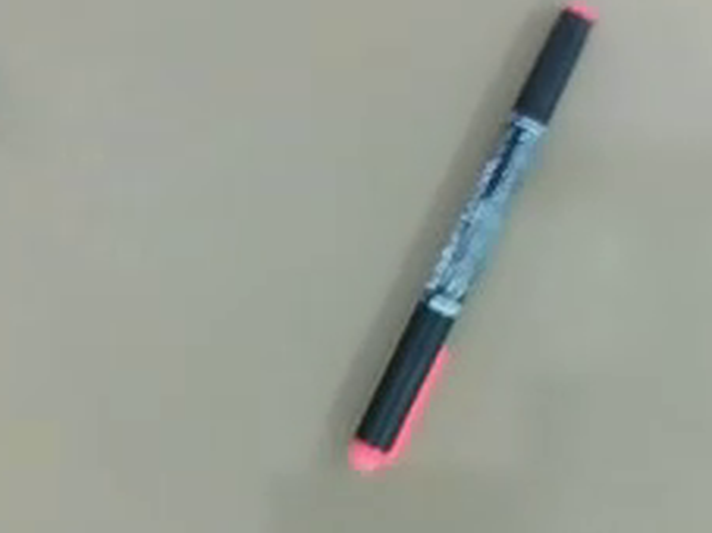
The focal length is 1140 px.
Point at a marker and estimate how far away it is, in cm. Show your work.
Pixel: (418, 355)
Opposite edges: (364, 472), (584, 8)
Apparent size = sqrt((584 - 364)^2 + (472 - 8)^2) = 514 px
Physical size ≈ 13.7 cm
Depth = focal length * physical size / apparent size = 1140 * 13.7 / 514 = 30.4 cm
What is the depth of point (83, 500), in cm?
31.8
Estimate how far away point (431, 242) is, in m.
0.303
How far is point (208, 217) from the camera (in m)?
0.302
